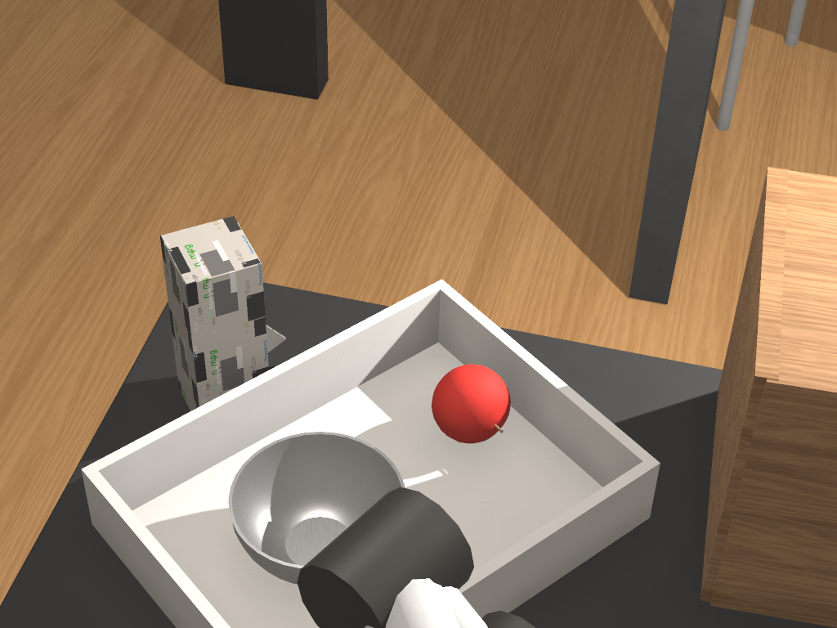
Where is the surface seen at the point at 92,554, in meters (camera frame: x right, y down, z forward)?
(-0.285, 0.211, 1.353)

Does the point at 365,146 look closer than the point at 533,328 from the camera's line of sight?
No

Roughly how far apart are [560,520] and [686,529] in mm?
153

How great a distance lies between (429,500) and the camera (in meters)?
1.029

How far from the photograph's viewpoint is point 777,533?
1.247 m

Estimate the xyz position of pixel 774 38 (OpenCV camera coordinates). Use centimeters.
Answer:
(80.8, -62.6, 350.7)

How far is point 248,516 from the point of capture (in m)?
1.347

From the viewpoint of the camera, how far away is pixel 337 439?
4.495ft

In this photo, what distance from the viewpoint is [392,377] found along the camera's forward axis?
4.966 feet

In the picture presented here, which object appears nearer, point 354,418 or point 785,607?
point 785,607

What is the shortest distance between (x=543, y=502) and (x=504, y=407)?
0.306 feet

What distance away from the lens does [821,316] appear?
1.190m

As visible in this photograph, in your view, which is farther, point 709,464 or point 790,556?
point 709,464

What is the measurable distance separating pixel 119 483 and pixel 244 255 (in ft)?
0.747

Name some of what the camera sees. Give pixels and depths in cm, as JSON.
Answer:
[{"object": "bowl", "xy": [305, 496], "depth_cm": 138.6}]

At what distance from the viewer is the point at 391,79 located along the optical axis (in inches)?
132.19

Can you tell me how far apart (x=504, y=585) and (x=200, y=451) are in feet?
1.020

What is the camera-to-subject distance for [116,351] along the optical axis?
2.736m
